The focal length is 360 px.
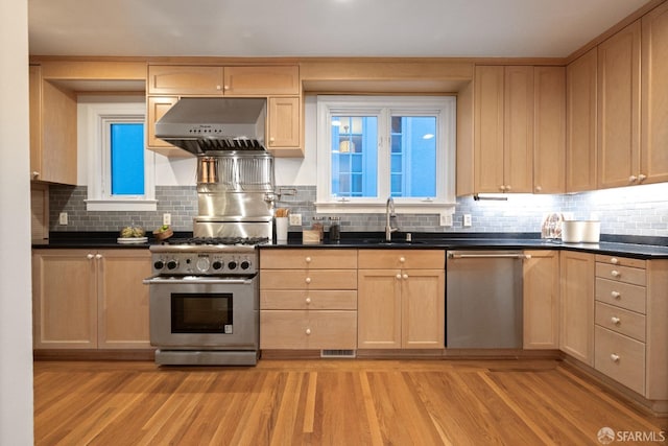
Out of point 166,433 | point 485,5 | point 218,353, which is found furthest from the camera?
point 218,353

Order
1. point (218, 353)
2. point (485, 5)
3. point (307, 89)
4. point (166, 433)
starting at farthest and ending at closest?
point (307, 89)
point (218, 353)
point (485, 5)
point (166, 433)

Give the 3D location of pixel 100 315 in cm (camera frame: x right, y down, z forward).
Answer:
(-187, 74, 290)

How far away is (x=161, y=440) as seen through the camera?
1860 mm

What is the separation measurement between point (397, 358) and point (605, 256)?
163 cm

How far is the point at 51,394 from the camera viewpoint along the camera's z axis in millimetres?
2359

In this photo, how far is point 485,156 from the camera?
10.3 feet

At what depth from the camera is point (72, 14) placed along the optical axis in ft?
7.99

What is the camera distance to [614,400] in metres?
2.26

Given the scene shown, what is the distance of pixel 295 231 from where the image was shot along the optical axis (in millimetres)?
3459

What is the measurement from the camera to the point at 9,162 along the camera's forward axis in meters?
0.79

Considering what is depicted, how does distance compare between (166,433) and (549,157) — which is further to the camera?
(549,157)

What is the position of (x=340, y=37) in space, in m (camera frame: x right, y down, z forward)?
(0.05, -1.40, 2.72)

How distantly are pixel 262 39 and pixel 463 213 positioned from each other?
7.63 ft

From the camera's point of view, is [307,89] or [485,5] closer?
[485,5]

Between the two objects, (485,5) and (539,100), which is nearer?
(485,5)

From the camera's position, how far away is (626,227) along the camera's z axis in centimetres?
285

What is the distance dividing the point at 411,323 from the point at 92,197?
316 cm

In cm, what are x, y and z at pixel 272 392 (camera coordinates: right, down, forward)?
(-40, 110, 236)

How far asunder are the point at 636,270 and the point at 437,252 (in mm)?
1201

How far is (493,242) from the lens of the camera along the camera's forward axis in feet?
10.3

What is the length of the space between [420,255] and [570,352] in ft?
4.28

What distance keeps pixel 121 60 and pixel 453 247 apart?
124 inches
